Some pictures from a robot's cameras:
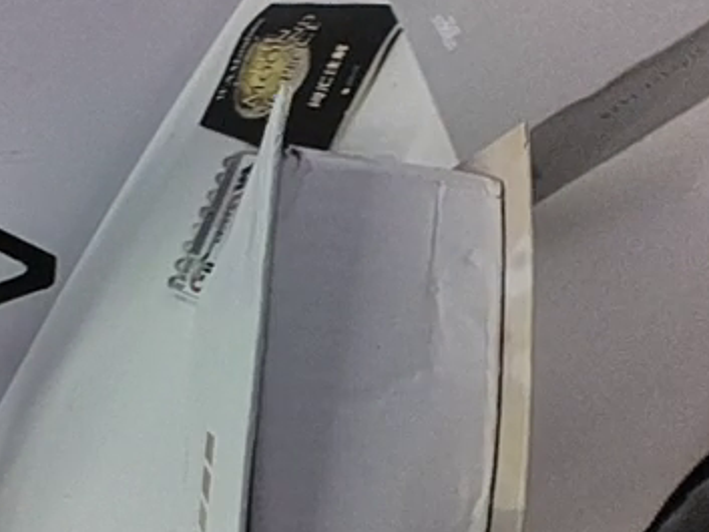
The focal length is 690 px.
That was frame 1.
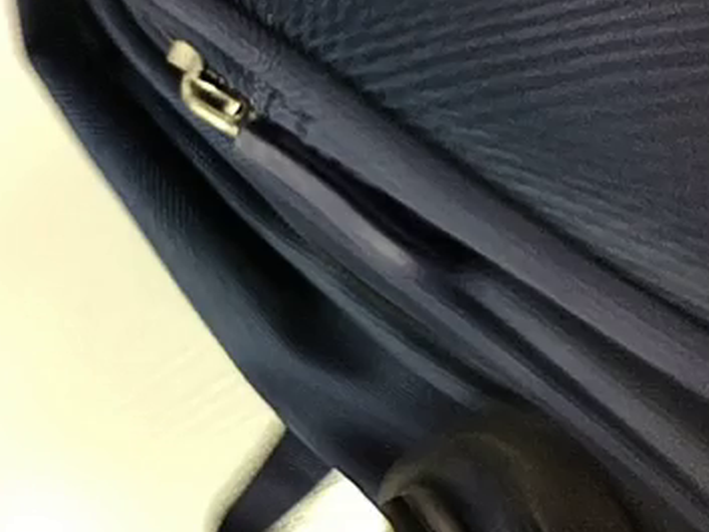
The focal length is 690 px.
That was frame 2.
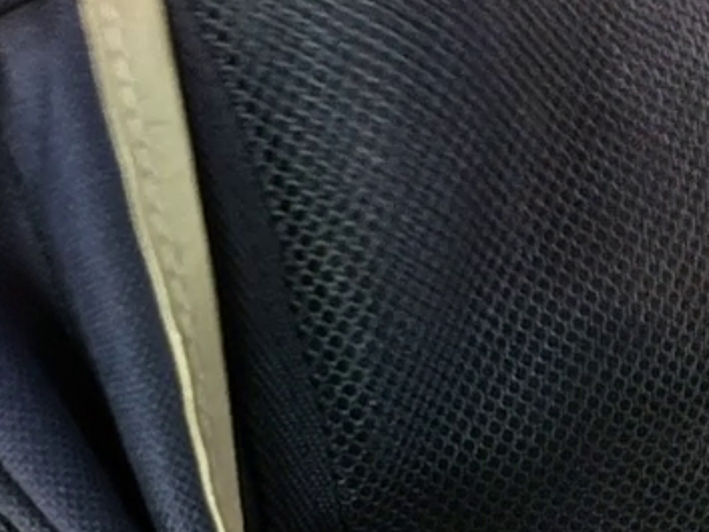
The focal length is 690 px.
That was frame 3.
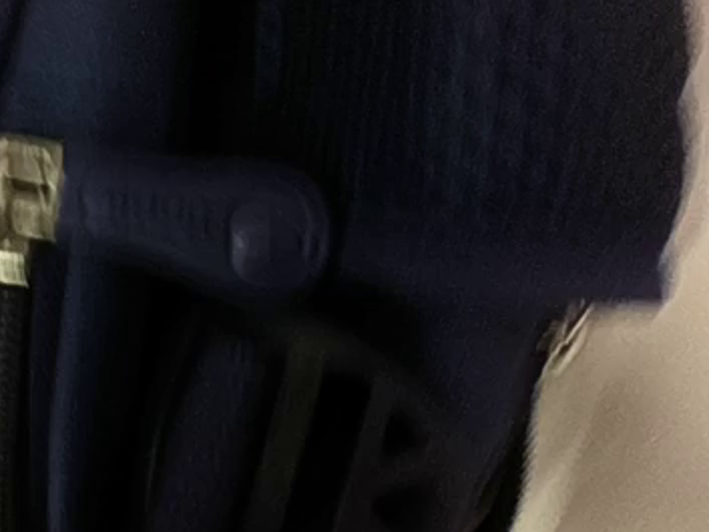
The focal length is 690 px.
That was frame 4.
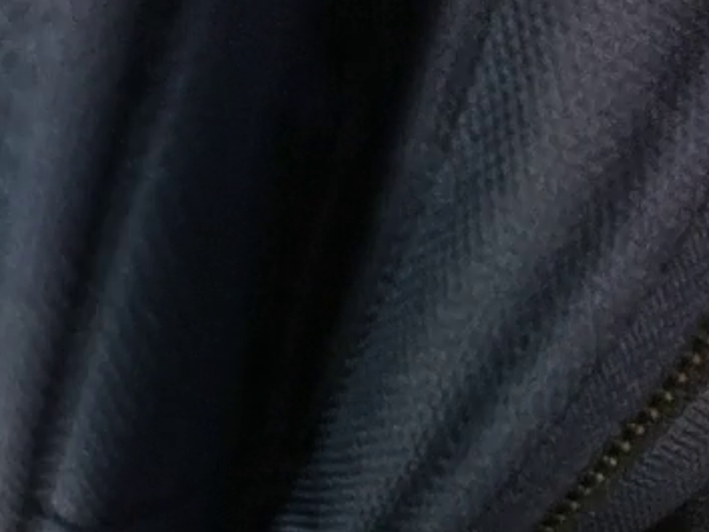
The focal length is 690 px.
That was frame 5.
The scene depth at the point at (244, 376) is 62 mm.
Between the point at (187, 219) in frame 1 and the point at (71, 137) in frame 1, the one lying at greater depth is the point at (71, 137) in frame 1.
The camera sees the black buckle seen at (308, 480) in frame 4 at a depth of 67 mm.
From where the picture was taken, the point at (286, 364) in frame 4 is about 66 mm away.
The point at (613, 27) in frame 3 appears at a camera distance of 103 mm.
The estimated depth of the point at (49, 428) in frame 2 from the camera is 235 mm.
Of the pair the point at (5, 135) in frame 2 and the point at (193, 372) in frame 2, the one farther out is the point at (5, 135) in frame 2.
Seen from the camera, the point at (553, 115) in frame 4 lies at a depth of 66 mm.
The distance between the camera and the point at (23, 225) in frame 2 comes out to 244 mm.
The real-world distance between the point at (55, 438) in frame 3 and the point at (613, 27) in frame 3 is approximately 102 mm.
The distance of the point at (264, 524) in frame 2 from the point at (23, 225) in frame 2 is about 146 mm.
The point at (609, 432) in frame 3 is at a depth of 92 mm.
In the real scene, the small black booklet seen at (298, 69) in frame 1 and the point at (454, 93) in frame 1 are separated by 178 mm, point to point.
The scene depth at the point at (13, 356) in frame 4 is 64 mm.
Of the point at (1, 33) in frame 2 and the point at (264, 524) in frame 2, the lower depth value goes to the point at (264, 524) in frame 2.
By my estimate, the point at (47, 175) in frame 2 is 240 mm from the camera.
